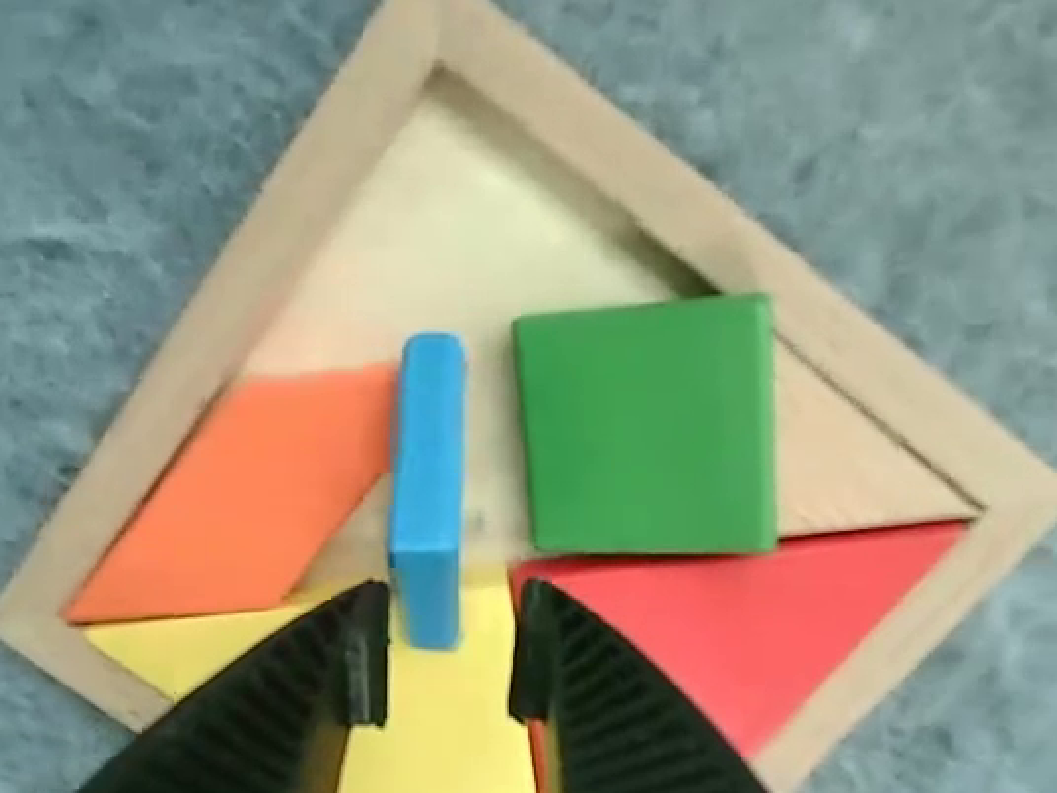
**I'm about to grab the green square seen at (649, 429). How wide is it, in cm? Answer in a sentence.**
Edge to edge, the green square seen at (649, 429) spans 3.5 cm.

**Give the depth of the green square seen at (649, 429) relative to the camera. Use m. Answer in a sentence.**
The estimated depth of the green square seen at (649, 429) from the camera is 0.125 m.

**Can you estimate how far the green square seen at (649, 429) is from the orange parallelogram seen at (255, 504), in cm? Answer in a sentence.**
The real-world distance between the orange parallelogram seen at (255, 504) and the green square seen at (649, 429) is approximately 6.0 cm.

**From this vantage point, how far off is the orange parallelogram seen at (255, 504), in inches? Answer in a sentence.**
From the lens, the orange parallelogram seen at (255, 504) is about 5.3 in away.

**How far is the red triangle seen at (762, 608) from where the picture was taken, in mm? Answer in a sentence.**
From where the picture was taken, the red triangle seen at (762, 608) is about 135 mm away.

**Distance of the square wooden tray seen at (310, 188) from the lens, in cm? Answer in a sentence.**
Measured from the camera, the square wooden tray seen at (310, 188) is 12.5 cm away.

